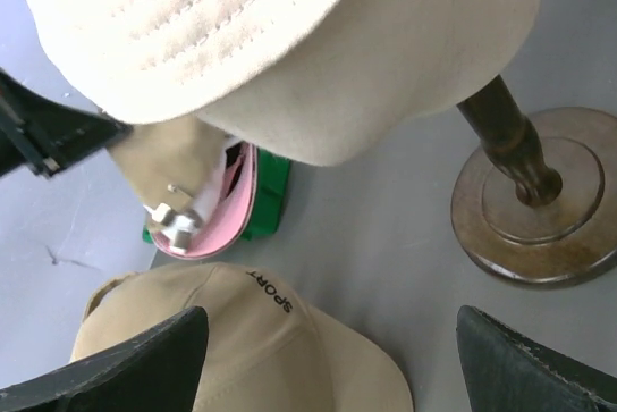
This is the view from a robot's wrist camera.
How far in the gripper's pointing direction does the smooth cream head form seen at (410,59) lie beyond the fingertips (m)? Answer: 0.055 m
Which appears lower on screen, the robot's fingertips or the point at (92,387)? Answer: The point at (92,387)
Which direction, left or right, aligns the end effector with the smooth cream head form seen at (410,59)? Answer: Right
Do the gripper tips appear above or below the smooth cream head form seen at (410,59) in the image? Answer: Below
